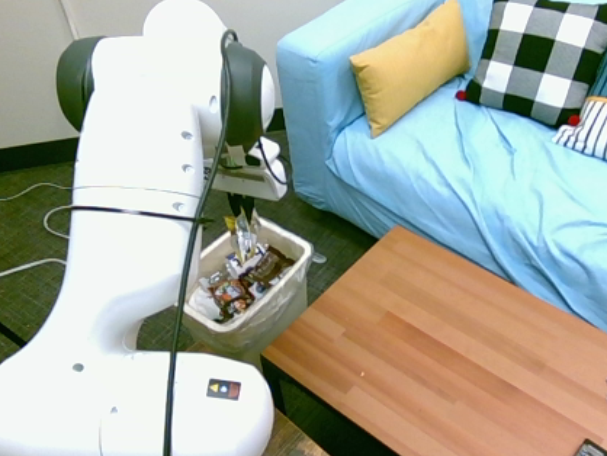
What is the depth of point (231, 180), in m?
1.155
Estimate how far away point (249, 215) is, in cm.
121.2
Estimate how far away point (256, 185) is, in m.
1.139
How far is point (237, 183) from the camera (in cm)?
115.4
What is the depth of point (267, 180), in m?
1.120
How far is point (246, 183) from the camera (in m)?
1.146
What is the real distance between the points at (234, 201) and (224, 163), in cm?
11.4
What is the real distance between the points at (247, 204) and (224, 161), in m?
0.119
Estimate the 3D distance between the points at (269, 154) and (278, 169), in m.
0.036
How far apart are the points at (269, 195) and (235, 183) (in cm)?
7.5
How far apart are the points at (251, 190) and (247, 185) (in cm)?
1.4
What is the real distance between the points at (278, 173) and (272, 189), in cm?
3.5
